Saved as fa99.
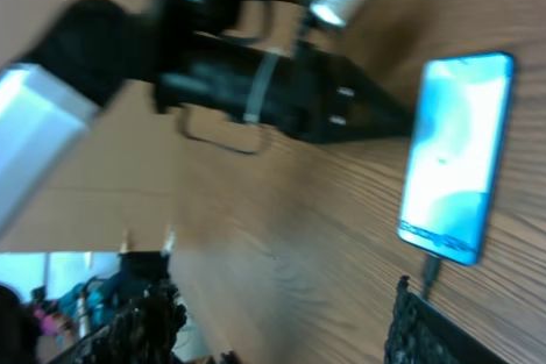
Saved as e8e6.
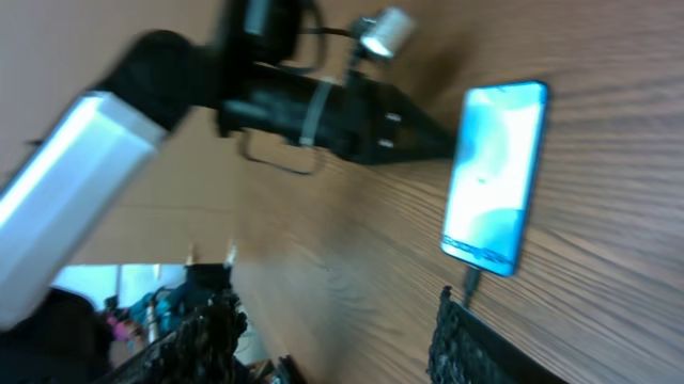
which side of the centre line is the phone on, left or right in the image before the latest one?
right

